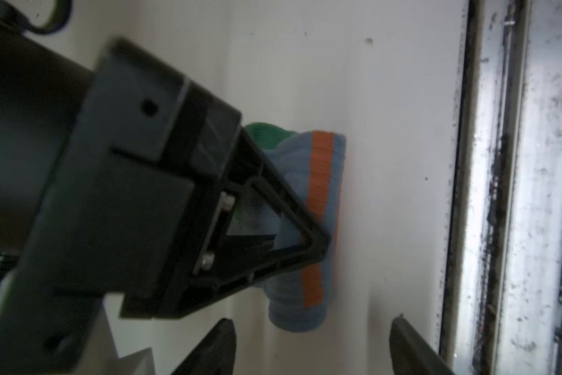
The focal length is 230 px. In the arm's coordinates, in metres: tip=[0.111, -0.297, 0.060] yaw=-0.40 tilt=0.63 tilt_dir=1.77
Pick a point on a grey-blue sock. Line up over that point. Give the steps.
Grey-blue sock: pixel (319, 210)
Where the gripper would land: (343, 292)
Error right in the picture ≈ -0.005 m
Error up in the picture ≈ 0.049 m
Picture right, in the arm's axes = (cos(yaw), sin(yaw)) = (cos(-0.40), sin(-0.40)) = (0.921, -0.389)
Picture up, in the arm's axes = (-sin(yaw), cos(yaw)) = (0.389, 0.921)
Move = error right × picture right + error up × picture up = -0.005 × (0.921, -0.389) + 0.049 × (0.389, 0.921) = (0.014, 0.047) m
New position = tip + move = (0.111, -0.297) + (0.014, 0.047) = (0.125, -0.250) m
Length of the move = √(0.014² + 0.047²) = 0.049 m
Already lined up (within 0.02 m)? 0.049 ≥ 0.02, so no
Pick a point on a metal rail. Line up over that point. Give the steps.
Metal rail: pixel (534, 210)
Where the gripper would land: (343, 292)
Error right in the picture ≈ 0.094 m
Error up in the picture ≈ 0.048 m
Picture right, in the arm's axes = (cos(yaw), sin(yaw)) = (cos(-0.40), sin(-0.40)) = (0.921, -0.389)
Picture up, in the arm's axes = (-sin(yaw), cos(yaw)) = (0.389, 0.921)
Move = error right × picture right + error up × picture up = 0.094 × (0.921, -0.389) + 0.048 × (0.389, 0.921) = (0.105, 0.008) m
New position = tip + move = (0.111, -0.297) + (0.105, 0.008) = (0.216, -0.289) m
Length of the move = √(0.105² + 0.008²) = 0.105 m
Already lined up (within 0.02 m)? 0.105 ≥ 0.02, so no
